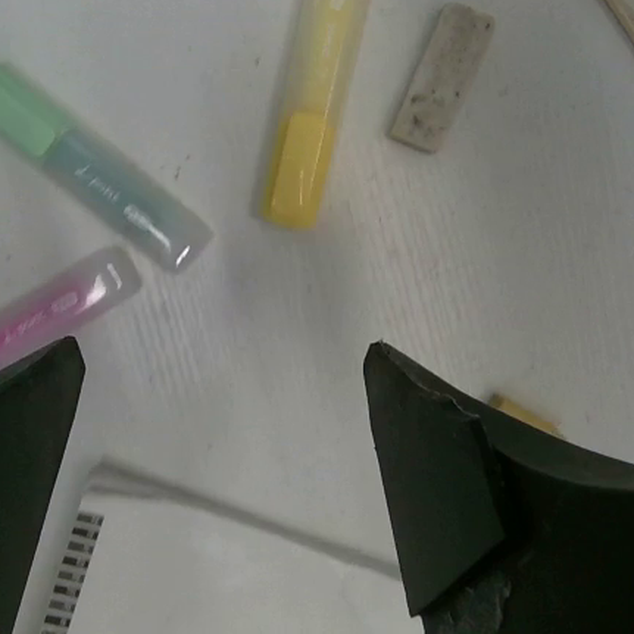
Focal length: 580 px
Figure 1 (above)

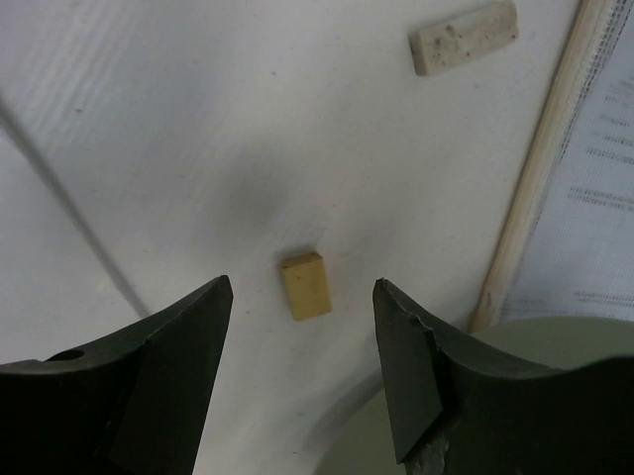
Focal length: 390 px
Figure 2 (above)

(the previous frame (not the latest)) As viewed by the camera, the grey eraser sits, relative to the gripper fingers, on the right.
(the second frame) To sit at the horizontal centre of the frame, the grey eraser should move left.
